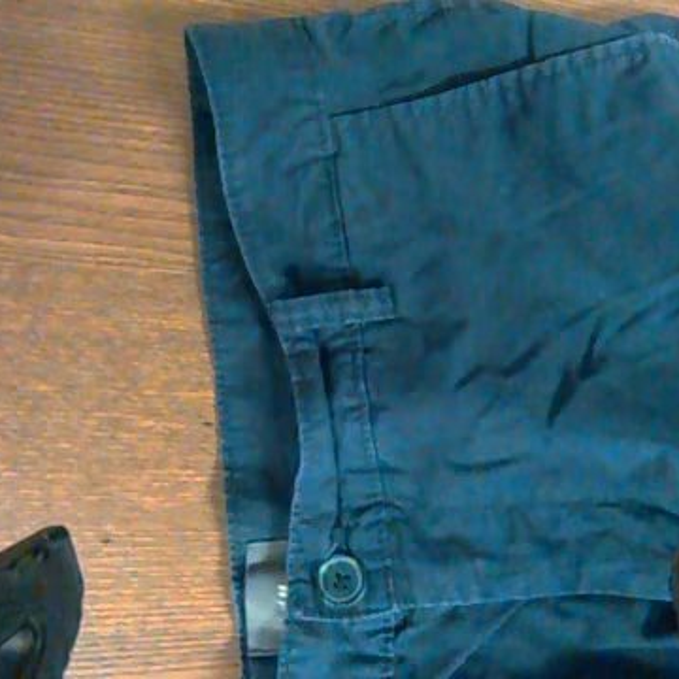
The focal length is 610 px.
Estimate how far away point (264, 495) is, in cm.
22.2
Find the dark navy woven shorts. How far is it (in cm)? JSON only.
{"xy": [591, 246], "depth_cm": 24.1}
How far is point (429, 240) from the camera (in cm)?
22.6
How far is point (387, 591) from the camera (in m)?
0.211
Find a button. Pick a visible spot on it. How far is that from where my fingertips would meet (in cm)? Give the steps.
Where the fingertips would meet: pixel (375, 558), depth ≈ 9.5 cm
Button: pixel (338, 574), depth ≈ 20.8 cm
Ahead = object depth - fingertip depth = 20.8 - 9.5 = 11.3 cm
Right of the fingertips ≈ -1.4 cm
Down from the fingertips ≈ 4.6 cm
Distance = √(ahead² + right² + down²) = √(11.3² + (-1.4)² + 4.6²) = 12.3 cm
